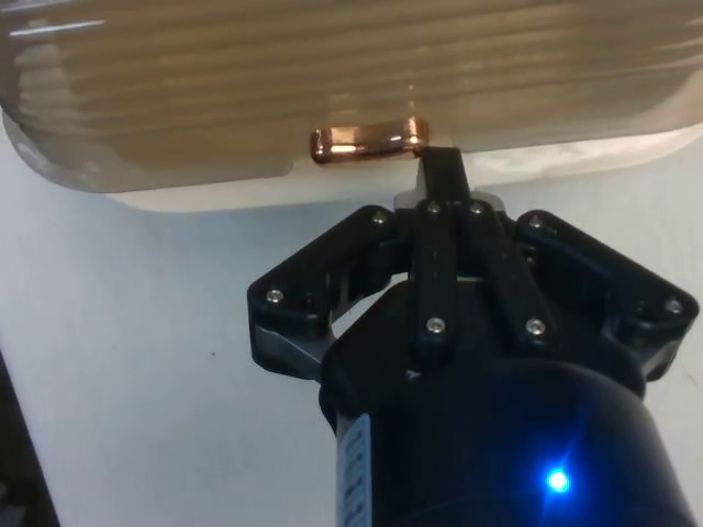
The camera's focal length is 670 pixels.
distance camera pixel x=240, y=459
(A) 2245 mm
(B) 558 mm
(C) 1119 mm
(B)
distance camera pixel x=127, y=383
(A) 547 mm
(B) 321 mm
(A)
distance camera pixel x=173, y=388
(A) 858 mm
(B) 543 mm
(B)
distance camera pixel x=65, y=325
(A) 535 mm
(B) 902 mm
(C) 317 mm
(A)
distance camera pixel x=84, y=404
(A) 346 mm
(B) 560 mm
(B)
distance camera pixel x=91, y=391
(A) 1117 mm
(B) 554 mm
(B)
